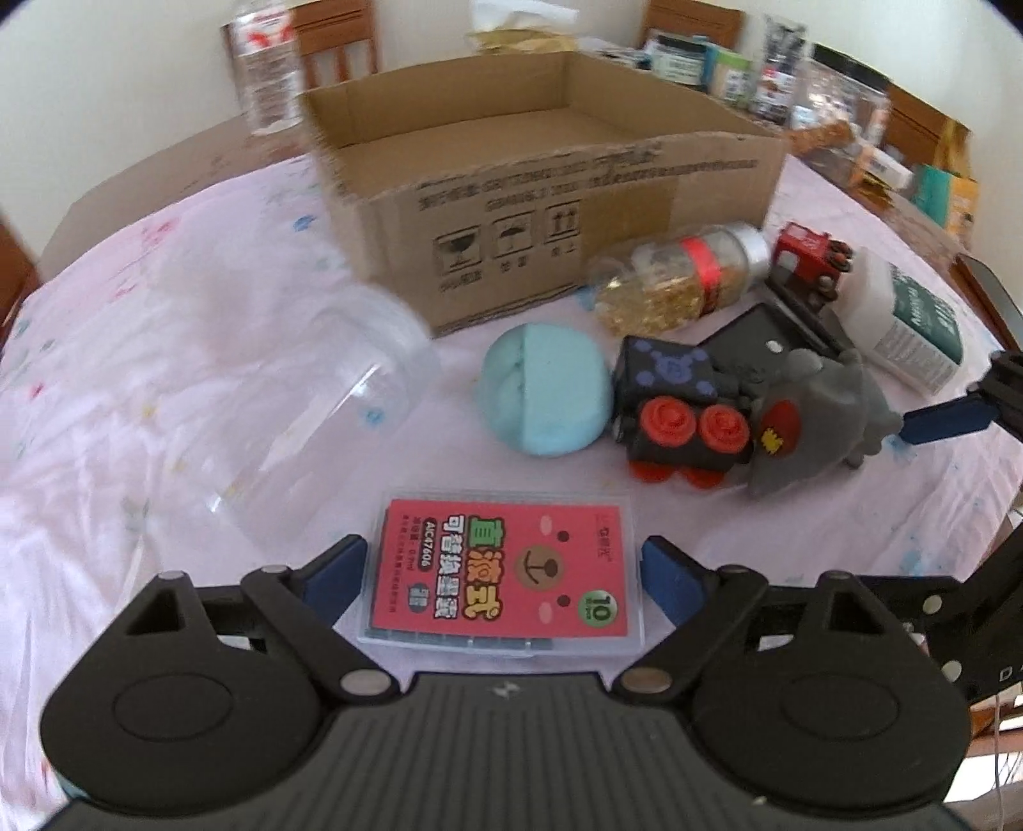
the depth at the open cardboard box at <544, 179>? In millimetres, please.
Roughly 168mm from the viewpoint.
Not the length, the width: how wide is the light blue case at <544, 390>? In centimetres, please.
Roughly 5.0cm.
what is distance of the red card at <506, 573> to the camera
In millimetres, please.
136mm.
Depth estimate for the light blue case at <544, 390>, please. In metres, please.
0.167m.
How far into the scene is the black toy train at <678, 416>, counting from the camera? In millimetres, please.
About 152mm from the camera.
